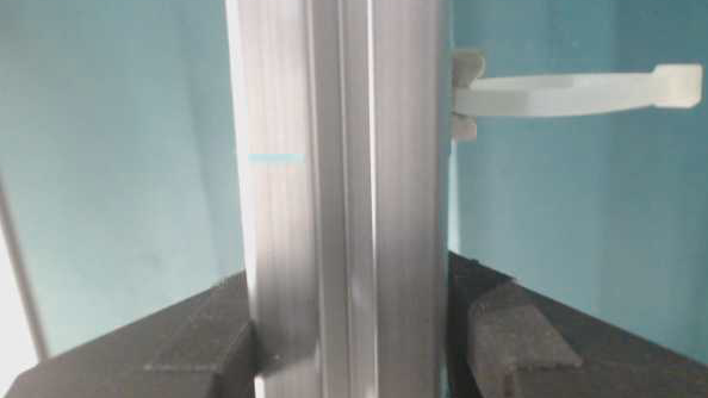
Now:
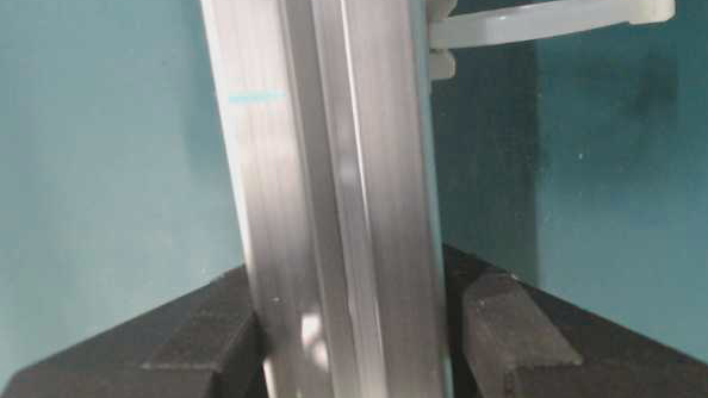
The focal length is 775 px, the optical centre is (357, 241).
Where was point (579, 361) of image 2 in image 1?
on the gripper
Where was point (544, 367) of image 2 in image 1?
on the gripper
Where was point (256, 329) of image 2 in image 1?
on the gripper
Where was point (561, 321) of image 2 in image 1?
on the gripper
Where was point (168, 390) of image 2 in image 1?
on the gripper
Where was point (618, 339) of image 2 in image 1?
on the gripper
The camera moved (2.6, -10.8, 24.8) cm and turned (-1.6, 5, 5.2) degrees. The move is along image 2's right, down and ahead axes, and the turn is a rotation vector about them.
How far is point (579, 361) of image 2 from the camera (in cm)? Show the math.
Match in image 1: it moves with the camera, so can't triangulate
Estimated depth ~ 9.2 cm
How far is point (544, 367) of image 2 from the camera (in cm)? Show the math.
Match in image 1: it moves with the camera, so can't triangulate
Estimated depth ~ 9.1 cm
